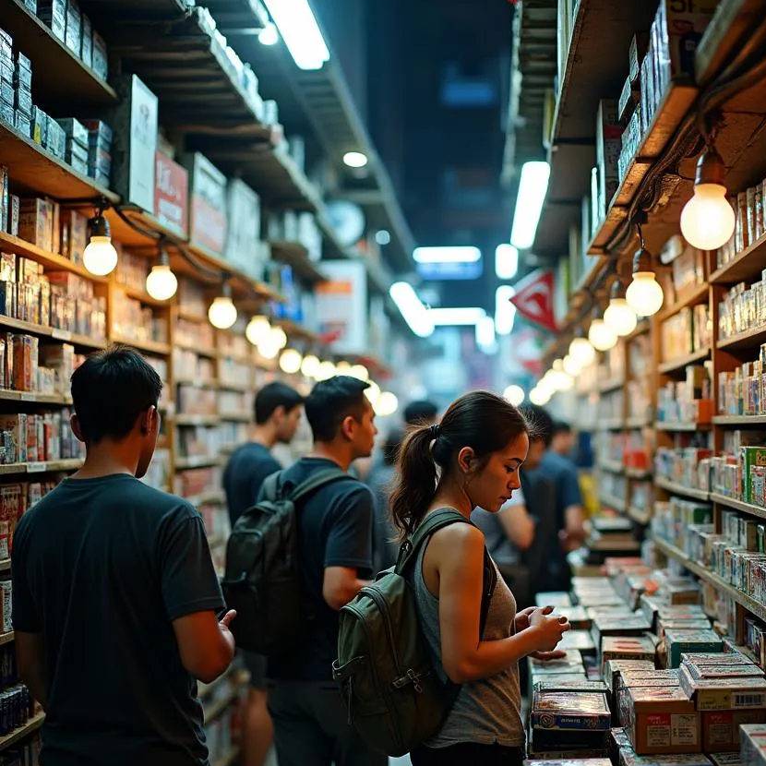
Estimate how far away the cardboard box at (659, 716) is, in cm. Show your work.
Edges: (629, 720), (700, 720)
True size ≈ 22.7 cm
Size in the image = 700 − 629 = 71 px
Focal length ≈ 840 px
Distance from the camera = focal length × true size / size in the image = 840 × 22.7 / 71 = 268.6 cm
